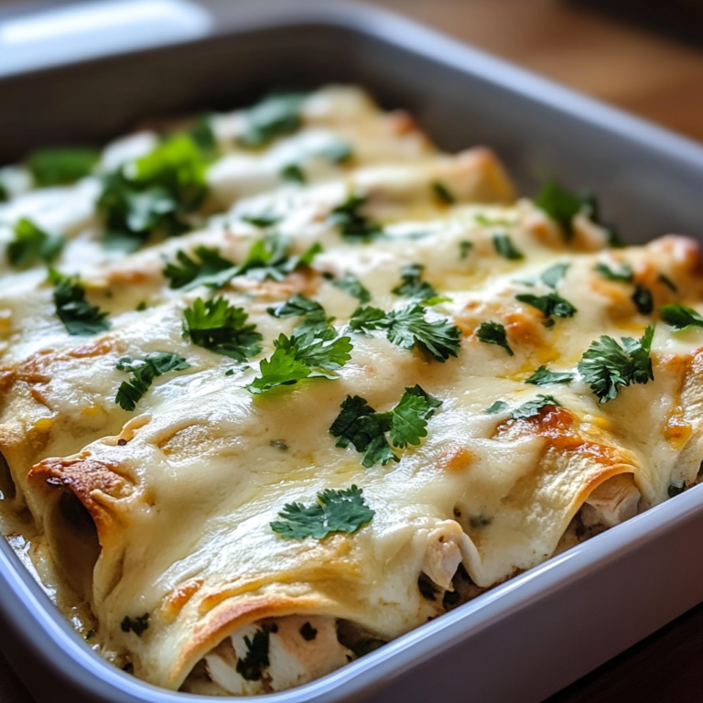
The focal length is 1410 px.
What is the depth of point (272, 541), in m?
0.397
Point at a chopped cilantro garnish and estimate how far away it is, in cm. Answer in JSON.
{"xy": [155, 192], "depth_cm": 56.5}
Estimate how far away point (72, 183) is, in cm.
58.8
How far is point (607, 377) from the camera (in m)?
0.440
